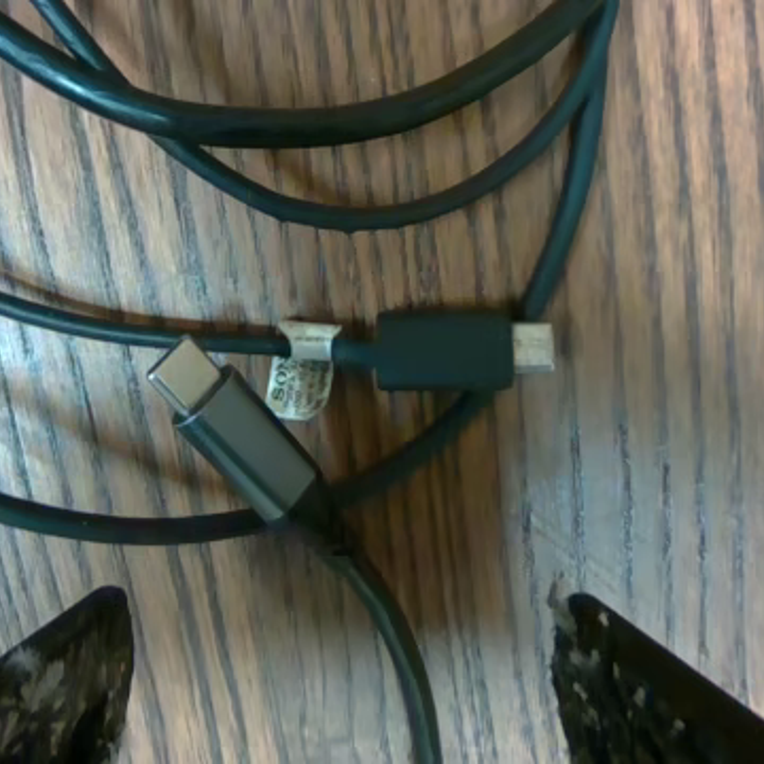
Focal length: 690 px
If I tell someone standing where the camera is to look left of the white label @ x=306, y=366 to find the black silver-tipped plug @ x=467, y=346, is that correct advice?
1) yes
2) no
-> 2) no
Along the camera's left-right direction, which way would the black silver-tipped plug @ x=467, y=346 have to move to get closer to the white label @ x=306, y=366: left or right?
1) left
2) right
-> 1) left
